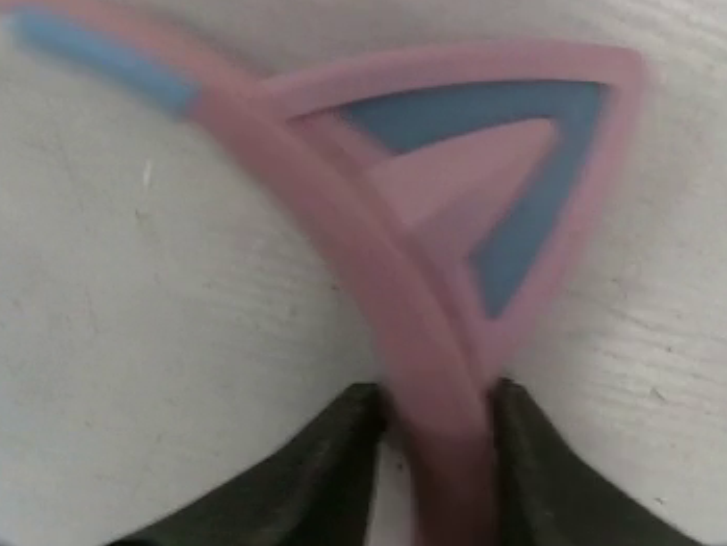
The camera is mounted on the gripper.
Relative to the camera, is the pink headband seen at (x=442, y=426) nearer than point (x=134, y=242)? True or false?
true

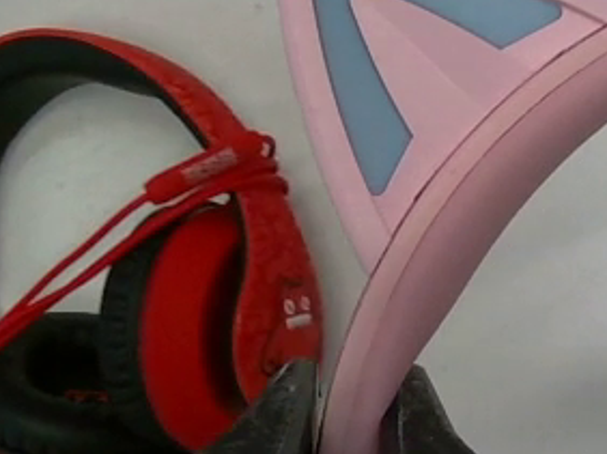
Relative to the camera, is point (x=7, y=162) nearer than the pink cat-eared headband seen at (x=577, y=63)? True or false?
false

